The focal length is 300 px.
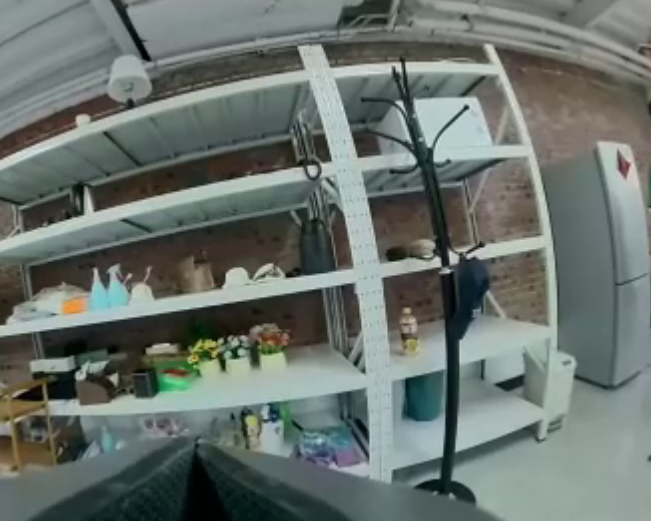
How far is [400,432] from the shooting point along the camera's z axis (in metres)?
1.46

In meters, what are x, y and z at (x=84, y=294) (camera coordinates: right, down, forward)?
(-1.306, 0.168, 1.301)

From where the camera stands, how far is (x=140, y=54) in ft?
5.17

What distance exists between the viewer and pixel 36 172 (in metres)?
1.10

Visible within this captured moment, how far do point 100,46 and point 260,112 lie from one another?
54.85 inches

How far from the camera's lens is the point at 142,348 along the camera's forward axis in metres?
1.59

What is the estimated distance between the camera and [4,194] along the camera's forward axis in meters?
1.13

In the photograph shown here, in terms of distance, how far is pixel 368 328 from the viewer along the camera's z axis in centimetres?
123.0

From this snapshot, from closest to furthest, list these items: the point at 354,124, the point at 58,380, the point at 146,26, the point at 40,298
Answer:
the point at 58,380 < the point at 40,298 < the point at 146,26 < the point at 354,124

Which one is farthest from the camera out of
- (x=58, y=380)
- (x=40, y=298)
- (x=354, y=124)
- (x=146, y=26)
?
(x=354, y=124)

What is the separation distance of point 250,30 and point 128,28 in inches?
29.09

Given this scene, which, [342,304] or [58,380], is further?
[342,304]

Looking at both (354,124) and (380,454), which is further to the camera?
(354,124)

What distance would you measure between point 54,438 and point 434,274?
247.2 cm

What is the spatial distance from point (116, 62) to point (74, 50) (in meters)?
0.94

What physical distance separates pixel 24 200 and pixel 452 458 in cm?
277.3

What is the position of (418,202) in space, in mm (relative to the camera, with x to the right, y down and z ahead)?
(594, -364, 2035)

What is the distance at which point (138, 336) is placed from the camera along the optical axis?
62.42 inches

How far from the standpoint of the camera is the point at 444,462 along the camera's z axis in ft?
3.75

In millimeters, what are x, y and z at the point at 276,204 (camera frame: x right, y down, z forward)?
(-247, -298, 1607)

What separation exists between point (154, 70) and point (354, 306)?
6.353 ft

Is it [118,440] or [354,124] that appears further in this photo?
[354,124]

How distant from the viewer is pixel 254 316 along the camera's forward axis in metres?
1.76
